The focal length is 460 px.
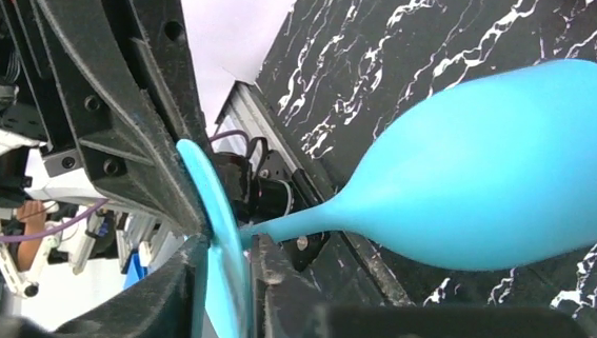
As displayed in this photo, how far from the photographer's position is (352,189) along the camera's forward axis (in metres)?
0.173

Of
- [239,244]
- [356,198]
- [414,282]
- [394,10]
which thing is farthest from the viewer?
[394,10]

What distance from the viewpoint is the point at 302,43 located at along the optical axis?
2.299 ft

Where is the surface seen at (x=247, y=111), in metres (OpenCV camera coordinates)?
(-0.090, -0.101, 0.799)

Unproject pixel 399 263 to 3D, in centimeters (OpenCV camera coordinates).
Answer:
(10.0, 9.5, 46.4)

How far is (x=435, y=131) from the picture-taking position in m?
0.170

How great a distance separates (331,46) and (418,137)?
49.2 cm

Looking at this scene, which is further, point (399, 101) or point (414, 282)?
point (399, 101)

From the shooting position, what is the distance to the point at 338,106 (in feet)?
1.959

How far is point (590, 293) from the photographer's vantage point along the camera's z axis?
0.328 m

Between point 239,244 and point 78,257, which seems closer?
point 239,244

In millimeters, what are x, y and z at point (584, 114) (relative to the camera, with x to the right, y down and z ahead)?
(99, -19, 169)

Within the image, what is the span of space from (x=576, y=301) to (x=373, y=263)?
0.195 meters

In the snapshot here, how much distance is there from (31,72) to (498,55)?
1.261 feet

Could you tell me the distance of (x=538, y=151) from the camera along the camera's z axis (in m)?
0.162

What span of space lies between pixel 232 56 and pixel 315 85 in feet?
0.753

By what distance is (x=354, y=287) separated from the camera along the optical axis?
506mm

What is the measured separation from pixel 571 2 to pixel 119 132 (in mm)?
371

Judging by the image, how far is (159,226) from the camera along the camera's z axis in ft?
3.429

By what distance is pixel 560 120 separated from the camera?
166 mm

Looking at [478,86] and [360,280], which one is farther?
[360,280]

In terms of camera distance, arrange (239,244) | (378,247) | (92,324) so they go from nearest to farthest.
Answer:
1. (92,324)
2. (239,244)
3. (378,247)
